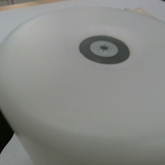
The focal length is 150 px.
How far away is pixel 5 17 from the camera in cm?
34.6

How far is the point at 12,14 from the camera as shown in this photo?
0.36 meters

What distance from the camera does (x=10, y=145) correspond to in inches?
5.87

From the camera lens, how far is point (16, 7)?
0.43 metres

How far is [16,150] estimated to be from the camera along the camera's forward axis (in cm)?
14.5

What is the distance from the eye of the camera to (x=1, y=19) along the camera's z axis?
338 millimetres

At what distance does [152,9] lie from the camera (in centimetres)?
40.8

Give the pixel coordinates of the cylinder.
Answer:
(98, 103)

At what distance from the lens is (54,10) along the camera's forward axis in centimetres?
38.6
